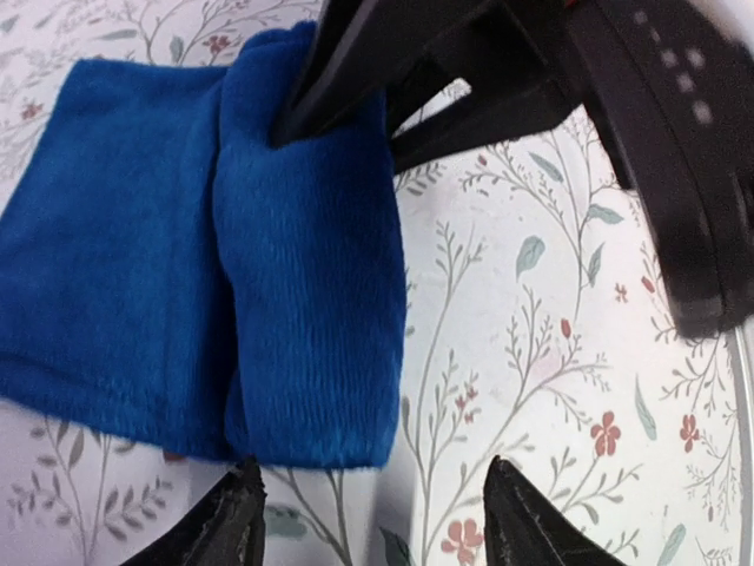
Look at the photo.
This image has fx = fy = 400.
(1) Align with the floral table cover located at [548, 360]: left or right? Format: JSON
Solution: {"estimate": "right"}
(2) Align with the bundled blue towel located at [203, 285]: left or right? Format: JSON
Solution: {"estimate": "left"}
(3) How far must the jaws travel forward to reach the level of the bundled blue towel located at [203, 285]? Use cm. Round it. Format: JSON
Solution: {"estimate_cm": 4}
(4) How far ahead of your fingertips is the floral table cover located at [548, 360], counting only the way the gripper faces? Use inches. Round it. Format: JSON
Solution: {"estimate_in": 2}
